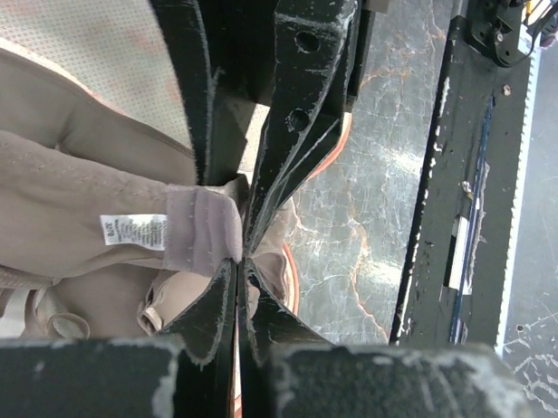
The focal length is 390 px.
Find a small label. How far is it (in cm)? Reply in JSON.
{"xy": [139, 230], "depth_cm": 16.5}
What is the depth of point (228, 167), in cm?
19.5
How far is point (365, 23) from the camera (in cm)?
13.7
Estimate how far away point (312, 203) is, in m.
0.312
